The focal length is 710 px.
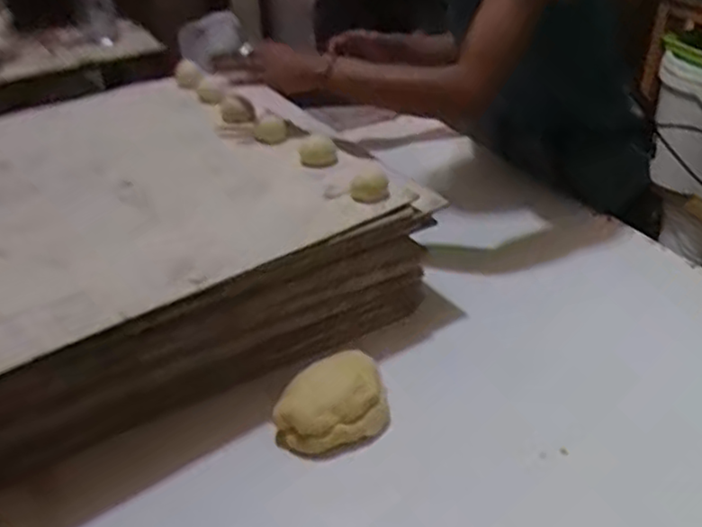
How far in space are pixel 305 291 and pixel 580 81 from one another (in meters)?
0.93

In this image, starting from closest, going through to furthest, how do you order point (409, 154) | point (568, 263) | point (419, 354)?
1. point (419, 354)
2. point (568, 263)
3. point (409, 154)

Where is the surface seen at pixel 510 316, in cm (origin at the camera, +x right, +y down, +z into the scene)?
(24.5, 8.2, 107.8)

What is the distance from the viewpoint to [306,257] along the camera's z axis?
34.37 inches

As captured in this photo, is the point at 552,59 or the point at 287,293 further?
the point at 552,59

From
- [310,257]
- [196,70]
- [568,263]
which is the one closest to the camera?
[310,257]

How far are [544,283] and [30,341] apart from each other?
72.6 cm

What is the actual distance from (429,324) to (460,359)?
8.1 cm

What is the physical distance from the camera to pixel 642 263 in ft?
3.76

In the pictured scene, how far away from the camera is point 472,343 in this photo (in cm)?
106.8

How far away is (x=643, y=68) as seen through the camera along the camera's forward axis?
240.7 centimetres

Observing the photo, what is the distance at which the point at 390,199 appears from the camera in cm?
93.8

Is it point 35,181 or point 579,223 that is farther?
point 579,223

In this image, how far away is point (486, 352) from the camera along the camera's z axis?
1078 millimetres

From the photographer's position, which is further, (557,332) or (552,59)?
(552,59)

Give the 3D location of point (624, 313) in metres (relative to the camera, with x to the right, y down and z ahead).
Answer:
(0.437, 0.079, 1.110)

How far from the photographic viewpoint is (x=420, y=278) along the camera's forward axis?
100.8 cm

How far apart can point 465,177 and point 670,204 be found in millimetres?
1304

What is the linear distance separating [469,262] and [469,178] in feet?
2.24

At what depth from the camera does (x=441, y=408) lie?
1.07m

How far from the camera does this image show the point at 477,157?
5.490 feet

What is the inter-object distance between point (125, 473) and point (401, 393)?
392 mm

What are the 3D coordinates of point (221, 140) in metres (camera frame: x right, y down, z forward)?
(-0.190, -0.181, 1.093)
